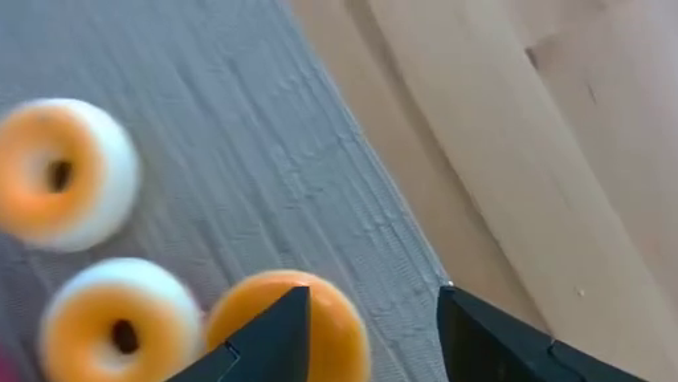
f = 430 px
<question>Which side would I find the orange underside located at (40,134) on relative to my fingers, left or right?</question>
<answer>Left!</answer>
<question>How far off is the whitish-yellow iced donut located at (57,154) from the hand's fingertips? Measure in inches.</question>
<answer>About 4.3 inches from the whitish-yellow iced donut located at (57,154).</answer>
<question>Approach-axis distance from fingertips to the orange underside located at (40,134), please. Measure in inches.</question>
<answer>That'd be 1.5 inches.</answer>
